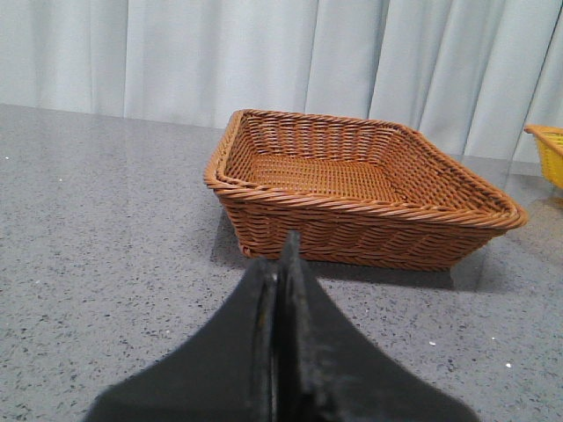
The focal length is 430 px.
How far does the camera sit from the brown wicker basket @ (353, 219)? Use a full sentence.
The distance from the camera to the brown wicker basket @ (353, 219) is 300mm.
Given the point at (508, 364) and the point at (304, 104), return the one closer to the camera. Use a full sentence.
Measured from the camera, the closer of the point at (508, 364) and the point at (304, 104) is the point at (508, 364).
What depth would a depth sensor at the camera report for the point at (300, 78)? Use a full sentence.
The point at (300, 78) is at a depth of 747mm.
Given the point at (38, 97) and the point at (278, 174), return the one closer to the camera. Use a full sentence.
In this photo, of the point at (38, 97) and the point at (278, 174), the one closer to the camera is the point at (278, 174).
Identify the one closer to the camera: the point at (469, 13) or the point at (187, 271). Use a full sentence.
Of the point at (469, 13) and the point at (187, 271), the shallower in depth is the point at (187, 271).
